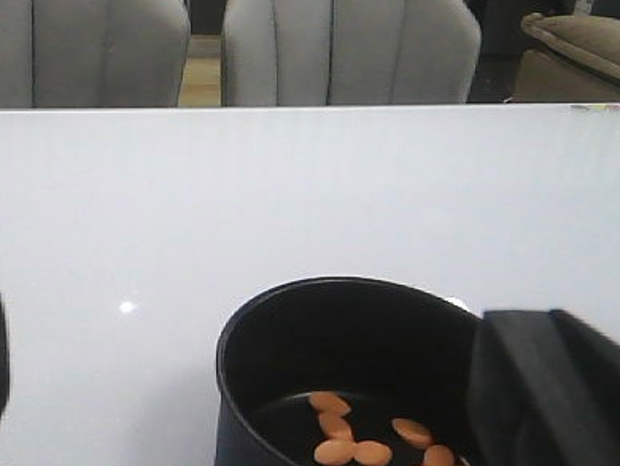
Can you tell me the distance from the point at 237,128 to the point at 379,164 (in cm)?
17.0

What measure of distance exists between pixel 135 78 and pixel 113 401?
35.75 inches

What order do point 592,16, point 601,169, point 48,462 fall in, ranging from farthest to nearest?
point 592,16 > point 601,169 > point 48,462

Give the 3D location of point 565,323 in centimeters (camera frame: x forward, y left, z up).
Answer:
(10.1, -3.1, -1.1)

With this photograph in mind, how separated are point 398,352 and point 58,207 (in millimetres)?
352

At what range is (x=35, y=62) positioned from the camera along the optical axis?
51.67 inches

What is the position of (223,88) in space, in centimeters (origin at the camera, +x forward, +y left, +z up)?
(130.6, 14.7, 24.6)

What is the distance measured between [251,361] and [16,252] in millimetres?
256

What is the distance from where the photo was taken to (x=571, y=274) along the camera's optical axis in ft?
2.32

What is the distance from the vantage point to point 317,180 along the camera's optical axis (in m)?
0.80

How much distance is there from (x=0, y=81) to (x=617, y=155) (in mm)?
963

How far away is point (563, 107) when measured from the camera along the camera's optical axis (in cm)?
109.9

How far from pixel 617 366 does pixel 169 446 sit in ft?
1.33

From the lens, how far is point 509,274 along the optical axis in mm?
694

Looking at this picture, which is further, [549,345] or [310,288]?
[310,288]

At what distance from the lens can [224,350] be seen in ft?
1.36

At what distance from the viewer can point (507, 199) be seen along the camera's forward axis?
821 millimetres

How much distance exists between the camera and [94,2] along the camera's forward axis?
1.28 meters

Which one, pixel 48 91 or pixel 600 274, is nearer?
pixel 600 274

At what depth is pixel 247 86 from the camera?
1314 mm

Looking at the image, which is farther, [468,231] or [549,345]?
[468,231]

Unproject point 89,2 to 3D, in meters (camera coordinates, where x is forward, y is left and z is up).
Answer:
(1.283, 0.375, 0.393)

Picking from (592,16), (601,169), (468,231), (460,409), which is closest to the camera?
(460,409)
